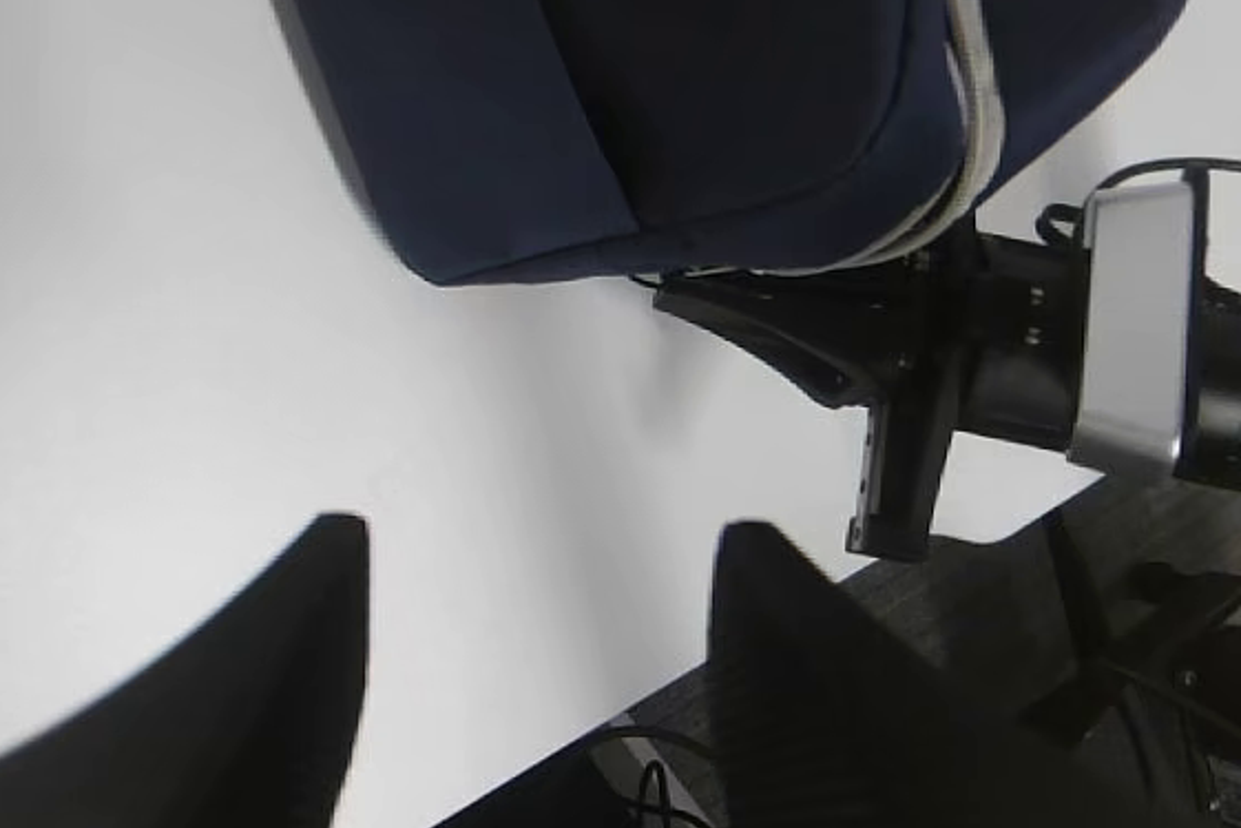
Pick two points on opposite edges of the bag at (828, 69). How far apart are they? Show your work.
Physical size ≈ 21.4 cm
Opposite edges: (321, 69), (1133, 69)
Size in the image = 1133 - 321 = 812 px
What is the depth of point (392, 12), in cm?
28.0
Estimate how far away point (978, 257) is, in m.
0.309
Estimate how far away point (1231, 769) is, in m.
0.526
